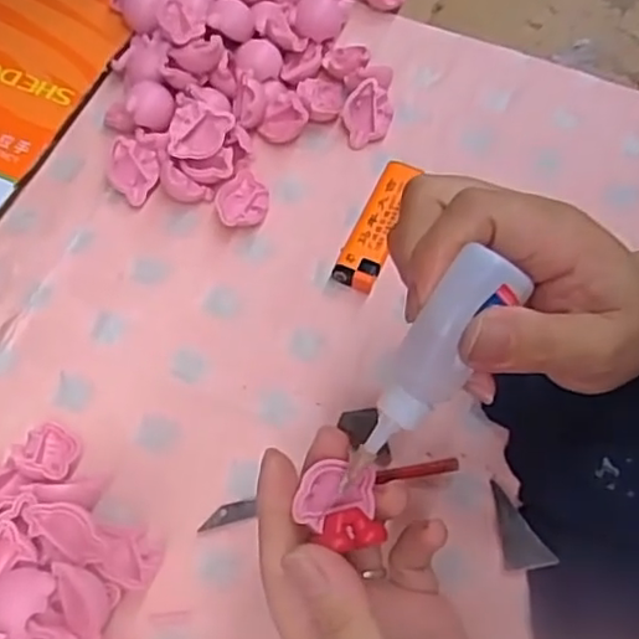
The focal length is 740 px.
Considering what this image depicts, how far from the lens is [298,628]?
9.89 inches

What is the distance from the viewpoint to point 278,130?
1.416ft

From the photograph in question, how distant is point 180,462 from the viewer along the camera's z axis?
1.127 ft

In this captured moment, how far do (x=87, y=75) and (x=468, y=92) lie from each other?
0.23 m

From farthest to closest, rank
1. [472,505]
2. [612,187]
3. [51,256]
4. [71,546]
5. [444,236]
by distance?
[612,187]
[51,256]
[472,505]
[71,546]
[444,236]

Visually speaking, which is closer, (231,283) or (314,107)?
(231,283)

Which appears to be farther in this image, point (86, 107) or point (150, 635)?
point (86, 107)

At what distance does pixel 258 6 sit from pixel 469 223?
0.936 feet

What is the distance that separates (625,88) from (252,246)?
25.2 centimetres

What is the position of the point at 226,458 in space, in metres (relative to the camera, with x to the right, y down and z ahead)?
(-0.044, 0.065, 0.345)

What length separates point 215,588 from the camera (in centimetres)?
32.0

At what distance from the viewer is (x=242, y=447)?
34.9 centimetres

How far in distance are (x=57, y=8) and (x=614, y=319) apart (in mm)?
387

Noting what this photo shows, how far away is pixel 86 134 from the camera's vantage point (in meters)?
0.42

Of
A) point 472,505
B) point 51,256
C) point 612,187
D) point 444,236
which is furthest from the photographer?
point 612,187

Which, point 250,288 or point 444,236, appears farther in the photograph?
point 250,288

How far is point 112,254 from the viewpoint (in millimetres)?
396

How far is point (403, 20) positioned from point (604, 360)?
0.32 meters

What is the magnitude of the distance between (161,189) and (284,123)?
8.2 centimetres

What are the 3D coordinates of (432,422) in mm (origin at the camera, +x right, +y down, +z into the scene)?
(54, 49, 355)

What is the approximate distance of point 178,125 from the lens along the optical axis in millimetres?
395

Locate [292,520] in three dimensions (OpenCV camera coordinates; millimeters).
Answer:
(-9, 69, 254)

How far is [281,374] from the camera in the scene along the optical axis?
0.37m
